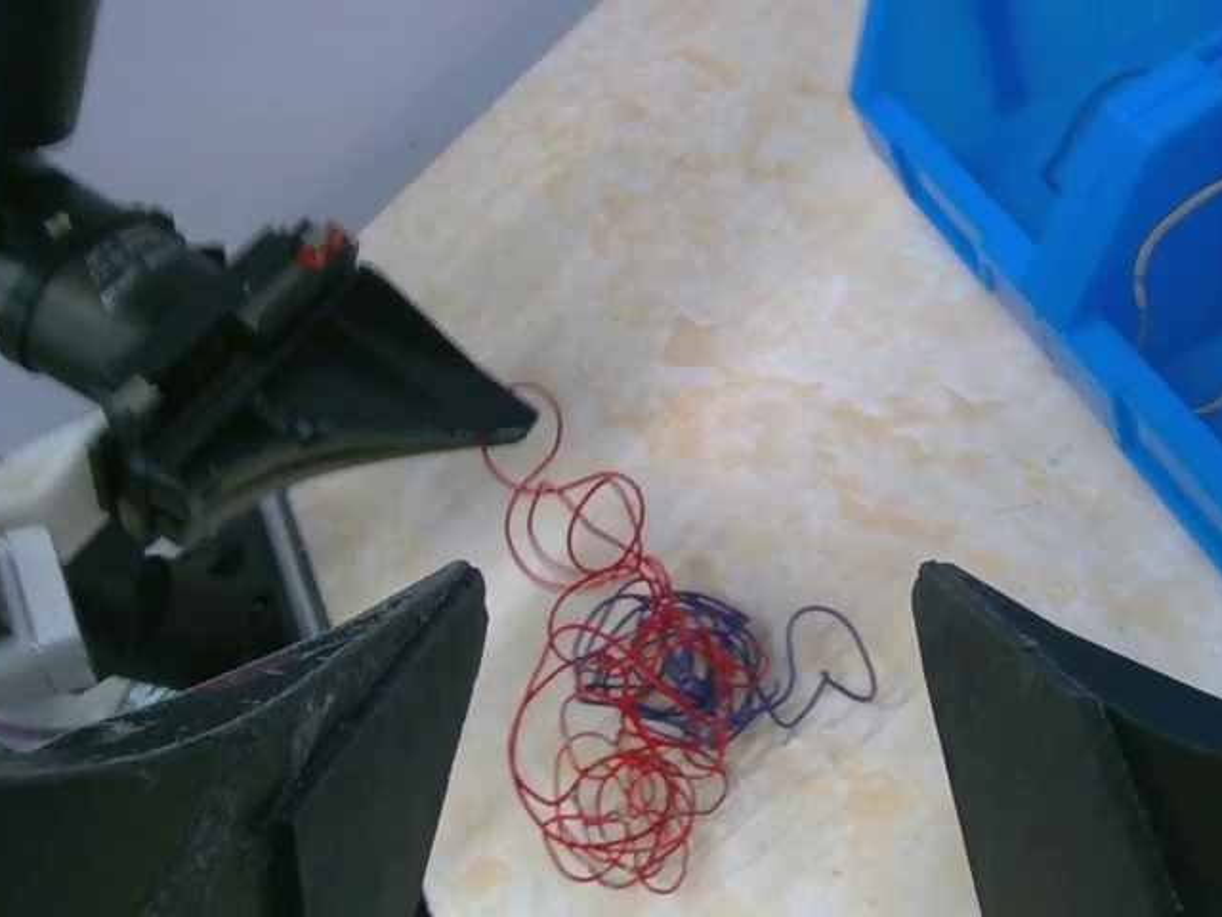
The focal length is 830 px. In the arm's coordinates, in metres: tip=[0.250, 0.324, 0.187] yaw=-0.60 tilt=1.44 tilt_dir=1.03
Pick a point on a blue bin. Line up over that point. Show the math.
Blue bin: pixel (1060, 113)
Spot straight below the gripper: (921, 769)
Gap right in the picture ≈ 0.105 m
Gap up in the picture ≈ 0.272 m
Picture right, in the arm's axes = (cos(yaw), sin(yaw)) = (cos(-0.60), sin(-0.60)) = (0.825, -0.565)
Picture up, in the arm's axes = (-sin(yaw), cos(yaw)) = (0.565, 0.825)
Move = gap right · picture right + gap up · picture up = 0.105 · (0.825, -0.565) + 0.272 · (0.565, 0.825) = (0.240, 0.165) m
New position = tip + move = (0.250, 0.324) + (0.240, 0.165) = (0.490, 0.489) m
Length of the move = √(0.240² + 0.165²) = 0.291 m
Already lined up (within 0.02 m)? 0.291 ≥ 0.02, so no
